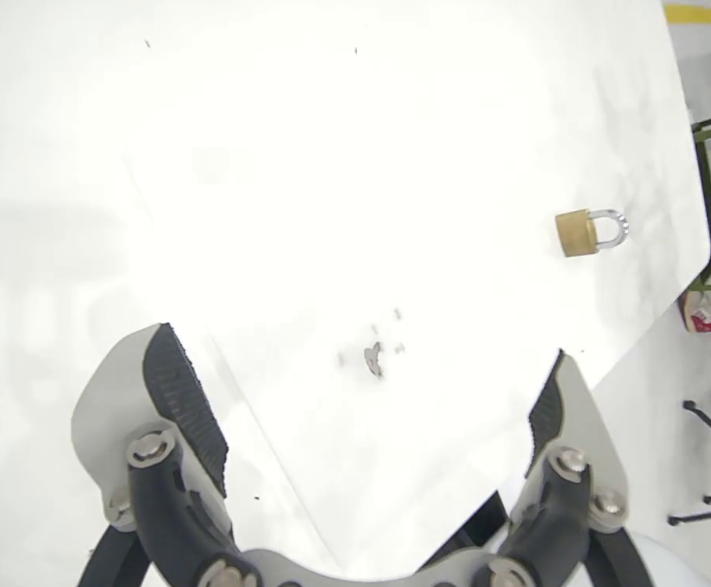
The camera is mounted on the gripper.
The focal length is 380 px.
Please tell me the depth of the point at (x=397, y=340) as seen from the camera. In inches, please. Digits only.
11.1

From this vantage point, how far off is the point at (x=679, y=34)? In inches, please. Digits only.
70.5

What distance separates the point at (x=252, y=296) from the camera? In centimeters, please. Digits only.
23.5

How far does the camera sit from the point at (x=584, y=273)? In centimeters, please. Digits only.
39.7

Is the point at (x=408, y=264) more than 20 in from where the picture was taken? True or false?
false

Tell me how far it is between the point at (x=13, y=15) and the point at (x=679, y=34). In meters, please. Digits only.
2.673

